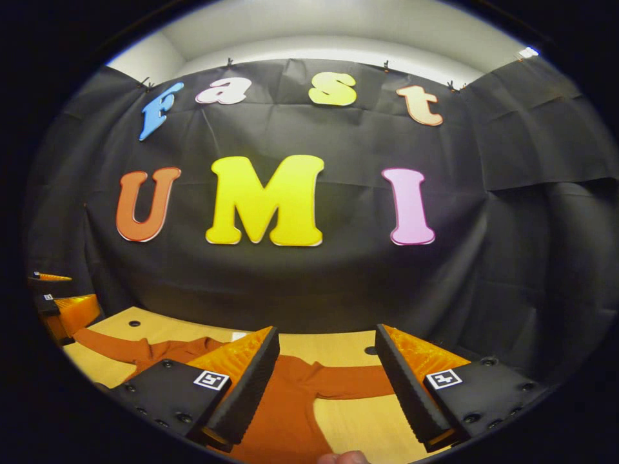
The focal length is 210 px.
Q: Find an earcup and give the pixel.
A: I can't tell, because I don't see any earcup.
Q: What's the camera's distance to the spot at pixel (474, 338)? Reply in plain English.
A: The range from the camera to the spot at pixel (474, 338) is 54.5 cm.
